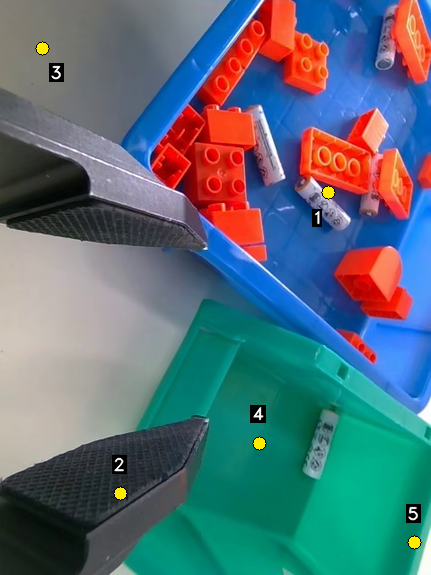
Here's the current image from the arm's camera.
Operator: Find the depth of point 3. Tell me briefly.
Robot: Roughly 16.1 centimeters from the viewpoint.
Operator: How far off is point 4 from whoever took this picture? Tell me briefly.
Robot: That's 23.8 centimeters.
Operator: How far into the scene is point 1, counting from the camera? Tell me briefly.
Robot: Roughly 25.7 centimeters.
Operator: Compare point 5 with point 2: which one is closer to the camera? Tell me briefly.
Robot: Point 2 is the nearer one.
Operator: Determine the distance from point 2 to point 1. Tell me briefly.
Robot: Best guess: 24.1 centimeters.
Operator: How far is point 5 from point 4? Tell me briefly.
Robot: Around 9.9 centimeters, point to point.
